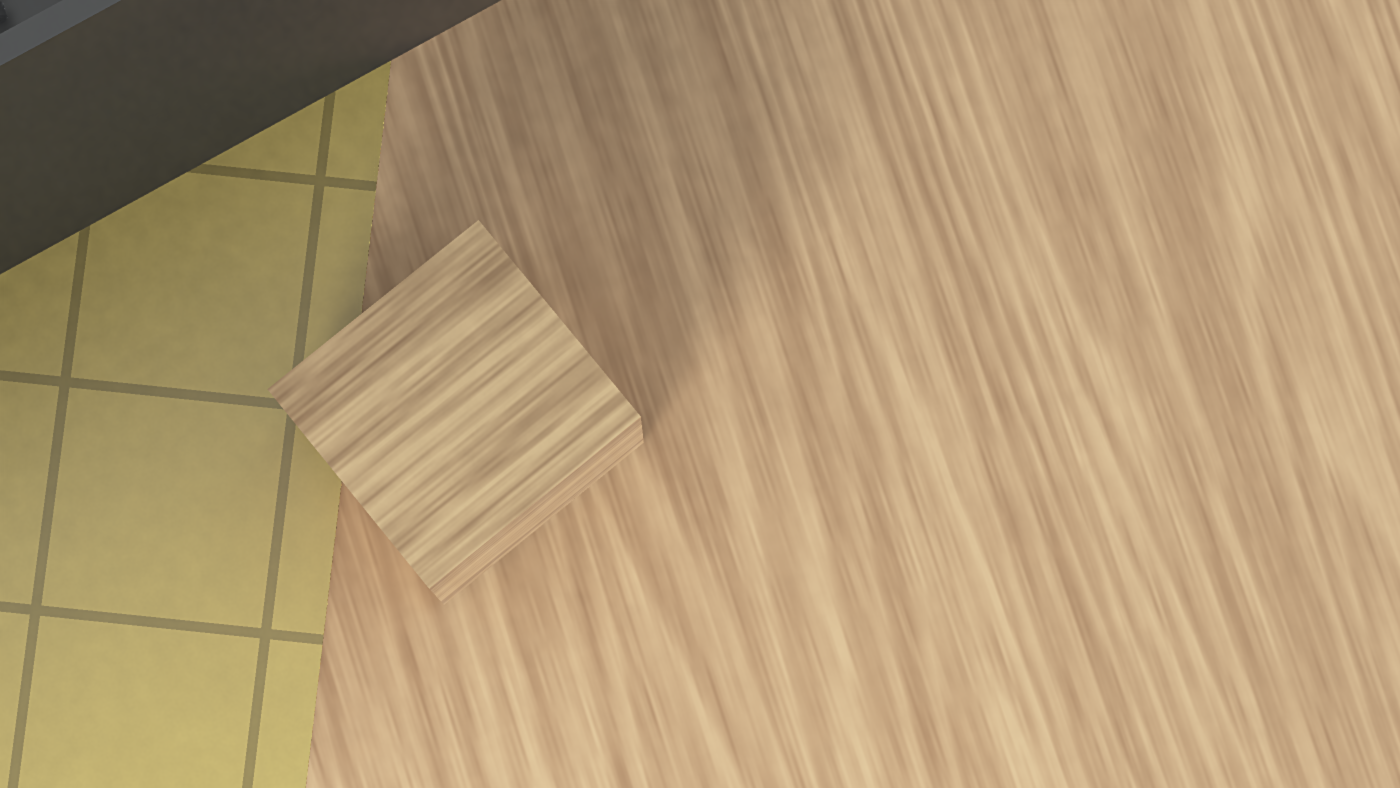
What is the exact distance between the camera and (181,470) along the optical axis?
0.669 m

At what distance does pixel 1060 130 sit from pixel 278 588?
175 millimetres

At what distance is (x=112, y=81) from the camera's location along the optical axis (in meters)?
0.597

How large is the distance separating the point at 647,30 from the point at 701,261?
0.154 feet

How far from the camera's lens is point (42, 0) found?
26.72 inches

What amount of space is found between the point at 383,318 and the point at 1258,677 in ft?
0.591

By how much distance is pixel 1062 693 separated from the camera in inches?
26.14

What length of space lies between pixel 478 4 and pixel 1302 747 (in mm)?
213

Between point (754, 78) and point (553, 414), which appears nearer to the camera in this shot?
point (553, 414)

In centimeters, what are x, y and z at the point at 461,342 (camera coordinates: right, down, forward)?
(-4.3, -0.9, 63.4)

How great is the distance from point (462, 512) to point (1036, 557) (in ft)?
0.376

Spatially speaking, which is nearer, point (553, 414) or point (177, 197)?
point (553, 414)

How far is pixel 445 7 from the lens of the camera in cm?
66.5

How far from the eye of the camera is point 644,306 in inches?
26.54

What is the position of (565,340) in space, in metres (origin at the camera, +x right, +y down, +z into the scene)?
(-0.024, -0.010, 0.634)

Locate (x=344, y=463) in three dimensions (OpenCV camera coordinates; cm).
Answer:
(-6.4, 1.3, 63.1)

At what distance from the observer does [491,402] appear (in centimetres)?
63.2

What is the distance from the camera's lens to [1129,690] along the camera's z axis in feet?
2.179

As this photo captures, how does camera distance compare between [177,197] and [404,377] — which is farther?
[177,197]

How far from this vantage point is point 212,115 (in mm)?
649

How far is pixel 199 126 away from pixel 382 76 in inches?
1.73
